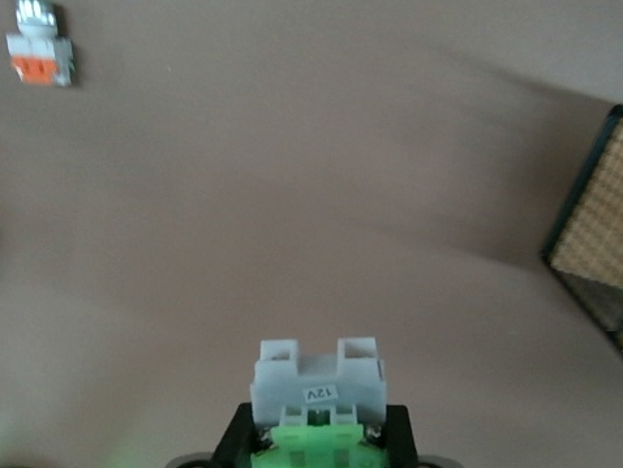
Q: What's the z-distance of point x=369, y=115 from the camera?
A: 454 millimetres
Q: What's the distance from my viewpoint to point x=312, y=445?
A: 135 millimetres
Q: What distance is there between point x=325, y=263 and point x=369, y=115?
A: 153 millimetres
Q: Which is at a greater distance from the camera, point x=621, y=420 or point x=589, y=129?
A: Point x=621, y=420
